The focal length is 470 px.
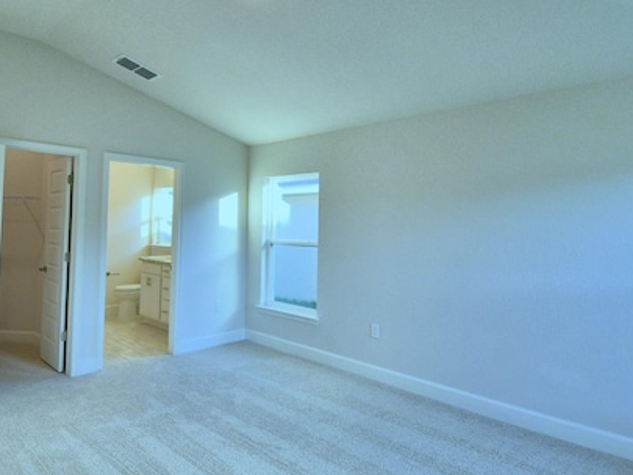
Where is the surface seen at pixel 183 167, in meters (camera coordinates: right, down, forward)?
(-1.43, -0.75, 4.90)

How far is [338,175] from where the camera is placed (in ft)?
15.2

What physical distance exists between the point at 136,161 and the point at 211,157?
2.96 feet

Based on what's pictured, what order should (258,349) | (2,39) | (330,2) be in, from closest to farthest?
(330,2), (2,39), (258,349)

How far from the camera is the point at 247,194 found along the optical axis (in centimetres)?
559

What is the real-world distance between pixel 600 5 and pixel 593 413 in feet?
7.98

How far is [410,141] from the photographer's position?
4.05 metres

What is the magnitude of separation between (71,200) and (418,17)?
10.9 ft

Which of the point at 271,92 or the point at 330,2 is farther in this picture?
the point at 271,92

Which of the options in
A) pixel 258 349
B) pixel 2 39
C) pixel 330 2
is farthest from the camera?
pixel 258 349

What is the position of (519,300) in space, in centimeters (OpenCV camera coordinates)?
(144, 44, 347)

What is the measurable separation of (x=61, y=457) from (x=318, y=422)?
1.61 m

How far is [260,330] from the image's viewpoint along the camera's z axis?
5447mm

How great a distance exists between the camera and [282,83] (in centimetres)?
385

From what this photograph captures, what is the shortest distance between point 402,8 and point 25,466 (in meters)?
3.37

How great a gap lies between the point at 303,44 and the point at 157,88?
72.8 inches

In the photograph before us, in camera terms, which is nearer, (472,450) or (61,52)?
(472,450)

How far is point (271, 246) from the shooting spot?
5427 mm

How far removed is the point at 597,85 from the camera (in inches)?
121

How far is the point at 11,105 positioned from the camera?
3.71 meters

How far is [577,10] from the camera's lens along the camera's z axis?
2.47 meters

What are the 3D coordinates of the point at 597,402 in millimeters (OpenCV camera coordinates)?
(1759, 1026, 3137)

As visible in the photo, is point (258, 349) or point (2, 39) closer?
point (2, 39)
